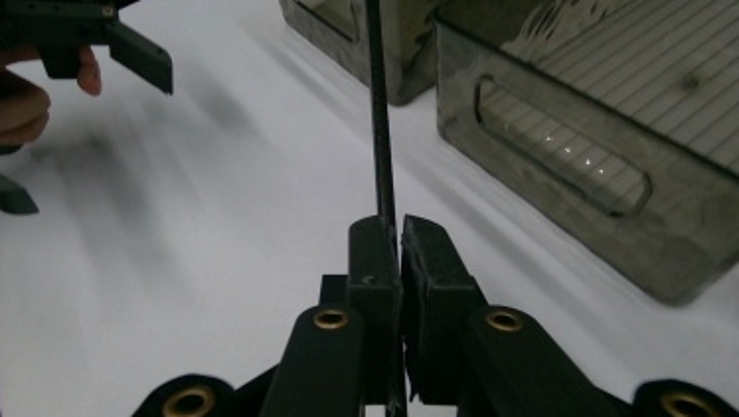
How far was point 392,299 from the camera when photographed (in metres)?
0.074

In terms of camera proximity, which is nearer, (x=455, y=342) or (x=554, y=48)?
(x=455, y=342)

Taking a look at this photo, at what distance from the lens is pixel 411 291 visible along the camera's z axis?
0.084 m

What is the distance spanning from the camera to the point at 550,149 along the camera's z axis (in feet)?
0.793

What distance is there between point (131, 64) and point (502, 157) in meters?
0.207

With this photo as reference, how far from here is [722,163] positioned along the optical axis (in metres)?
0.222

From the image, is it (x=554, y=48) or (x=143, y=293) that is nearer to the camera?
(x=143, y=293)

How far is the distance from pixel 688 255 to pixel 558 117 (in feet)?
0.223

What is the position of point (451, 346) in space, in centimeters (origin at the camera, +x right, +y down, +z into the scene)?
(1.4, 2.4, 7.4)

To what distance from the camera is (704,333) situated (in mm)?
177

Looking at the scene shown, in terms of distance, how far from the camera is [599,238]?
0.630 ft

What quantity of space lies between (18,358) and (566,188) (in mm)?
282

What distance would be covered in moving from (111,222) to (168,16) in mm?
232

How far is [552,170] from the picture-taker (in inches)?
7.58

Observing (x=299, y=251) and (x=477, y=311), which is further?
(x=299, y=251)

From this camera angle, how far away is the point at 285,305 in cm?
20.9

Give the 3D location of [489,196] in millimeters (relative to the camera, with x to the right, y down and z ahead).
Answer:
(62, -6, 229)
